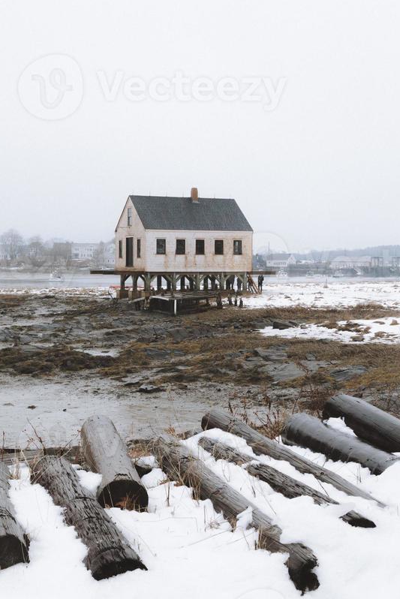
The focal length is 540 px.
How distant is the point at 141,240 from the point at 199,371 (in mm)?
24305

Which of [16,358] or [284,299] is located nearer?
[16,358]

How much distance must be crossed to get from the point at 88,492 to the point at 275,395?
25.6 ft

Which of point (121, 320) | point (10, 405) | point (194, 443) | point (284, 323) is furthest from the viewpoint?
point (121, 320)

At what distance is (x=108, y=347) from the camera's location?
2042 cm

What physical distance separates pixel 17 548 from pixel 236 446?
280 cm

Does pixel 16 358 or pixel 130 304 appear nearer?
pixel 16 358

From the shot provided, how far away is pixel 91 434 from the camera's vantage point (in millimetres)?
6075

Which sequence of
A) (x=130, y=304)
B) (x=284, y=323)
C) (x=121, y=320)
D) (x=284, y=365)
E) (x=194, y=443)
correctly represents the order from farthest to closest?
(x=130, y=304), (x=121, y=320), (x=284, y=323), (x=284, y=365), (x=194, y=443)

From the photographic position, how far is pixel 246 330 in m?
23.6

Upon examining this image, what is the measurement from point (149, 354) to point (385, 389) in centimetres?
909

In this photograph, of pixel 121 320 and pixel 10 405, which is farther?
pixel 121 320

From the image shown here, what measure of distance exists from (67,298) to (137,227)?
12148 millimetres

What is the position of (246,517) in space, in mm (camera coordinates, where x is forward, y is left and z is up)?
(4381, -366, -1718)

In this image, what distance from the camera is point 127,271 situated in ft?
133

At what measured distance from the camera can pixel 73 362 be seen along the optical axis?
1682cm

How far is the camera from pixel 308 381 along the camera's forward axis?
12.8 metres

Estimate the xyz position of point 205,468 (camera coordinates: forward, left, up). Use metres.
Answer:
(5.37, -0.05, -1.63)

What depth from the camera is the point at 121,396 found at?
1274 cm

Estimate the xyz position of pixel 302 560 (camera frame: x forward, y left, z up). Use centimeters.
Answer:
(370, -68, -173)

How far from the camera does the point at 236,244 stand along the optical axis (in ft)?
132

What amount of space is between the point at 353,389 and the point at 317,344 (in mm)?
7247

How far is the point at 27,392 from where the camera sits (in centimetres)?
1329
